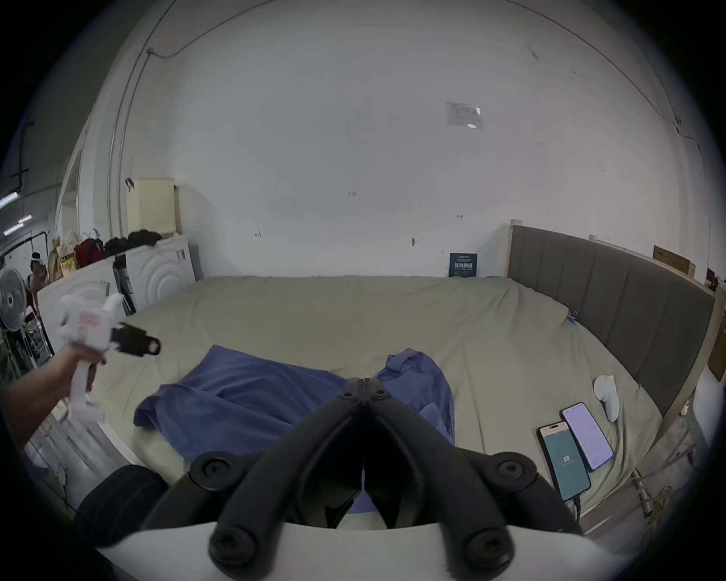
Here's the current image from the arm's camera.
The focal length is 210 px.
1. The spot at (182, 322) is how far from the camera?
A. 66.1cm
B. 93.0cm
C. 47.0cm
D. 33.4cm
A. 66.1cm
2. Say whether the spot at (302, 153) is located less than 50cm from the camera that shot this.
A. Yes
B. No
B. No
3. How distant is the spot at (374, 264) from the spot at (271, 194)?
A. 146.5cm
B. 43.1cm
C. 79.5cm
C. 79.5cm
